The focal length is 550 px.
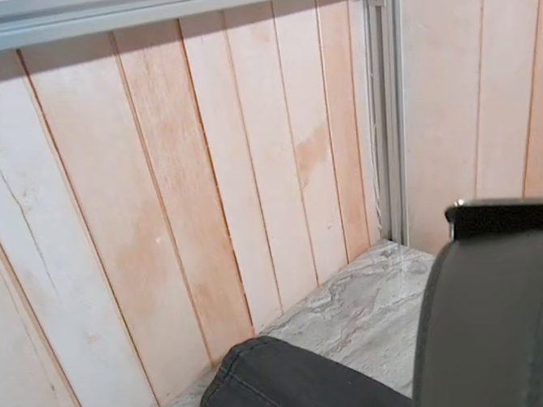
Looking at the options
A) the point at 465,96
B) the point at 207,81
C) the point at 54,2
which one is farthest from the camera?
the point at 465,96

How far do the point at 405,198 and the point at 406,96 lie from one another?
0.471 feet

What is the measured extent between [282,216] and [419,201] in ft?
0.772

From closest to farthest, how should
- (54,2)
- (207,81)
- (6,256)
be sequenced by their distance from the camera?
1. (54,2)
2. (6,256)
3. (207,81)

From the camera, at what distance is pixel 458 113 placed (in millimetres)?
706

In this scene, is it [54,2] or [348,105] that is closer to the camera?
[54,2]

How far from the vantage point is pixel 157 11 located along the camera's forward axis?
1.659ft

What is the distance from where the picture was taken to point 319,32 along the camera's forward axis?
67.2 centimetres

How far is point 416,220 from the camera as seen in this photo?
0.822 m

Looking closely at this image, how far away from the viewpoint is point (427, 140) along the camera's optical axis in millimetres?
755

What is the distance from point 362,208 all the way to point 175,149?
307mm

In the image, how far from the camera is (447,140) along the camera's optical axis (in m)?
0.734

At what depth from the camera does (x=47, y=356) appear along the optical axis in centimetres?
52.7

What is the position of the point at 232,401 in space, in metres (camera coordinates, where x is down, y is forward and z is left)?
(0.181, 0.549, 0.033)

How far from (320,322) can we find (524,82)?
375 mm

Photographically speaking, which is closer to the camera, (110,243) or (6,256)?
(6,256)

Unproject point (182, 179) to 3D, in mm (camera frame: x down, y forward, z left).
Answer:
(-19, 589, 78)

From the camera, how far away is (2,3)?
438 mm

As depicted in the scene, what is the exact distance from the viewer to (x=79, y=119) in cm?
51.8

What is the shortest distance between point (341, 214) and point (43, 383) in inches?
15.32

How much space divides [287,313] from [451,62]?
0.370 metres

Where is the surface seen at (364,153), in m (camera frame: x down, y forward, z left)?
(-0.066, 0.771, -0.133)
